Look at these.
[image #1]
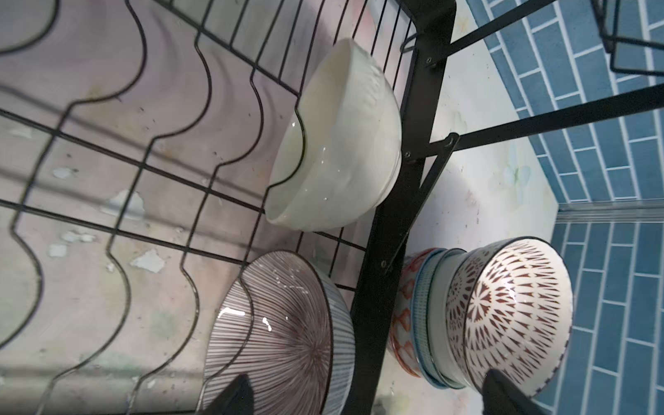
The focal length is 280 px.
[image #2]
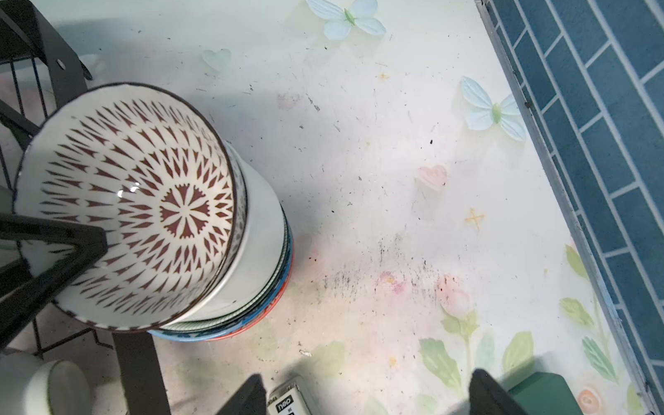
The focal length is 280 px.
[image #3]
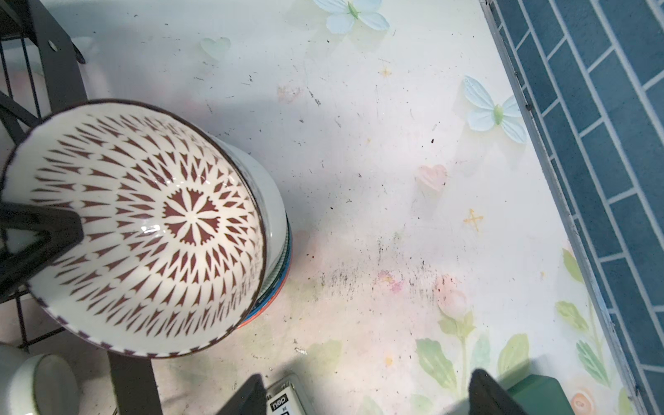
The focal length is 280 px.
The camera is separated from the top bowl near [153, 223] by 18.6 centimetres.
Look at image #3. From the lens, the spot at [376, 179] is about 31.9 centimetres away.
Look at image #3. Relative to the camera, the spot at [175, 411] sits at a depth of 23.3 centimetres.
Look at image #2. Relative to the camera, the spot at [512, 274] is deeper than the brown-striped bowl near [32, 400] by 11.2 centimetres.
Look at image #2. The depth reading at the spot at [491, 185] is 32.7 centimetres.
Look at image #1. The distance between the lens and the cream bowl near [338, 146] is 13.7 centimetres.
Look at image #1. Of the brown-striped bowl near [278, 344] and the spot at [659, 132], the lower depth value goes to the brown-striped bowl near [278, 344].
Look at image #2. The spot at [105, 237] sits 17.6 centimetres from the camera.
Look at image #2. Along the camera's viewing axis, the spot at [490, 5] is 50.9 centimetres out.
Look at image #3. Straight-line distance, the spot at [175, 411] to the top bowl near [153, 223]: 15.3 centimetres.
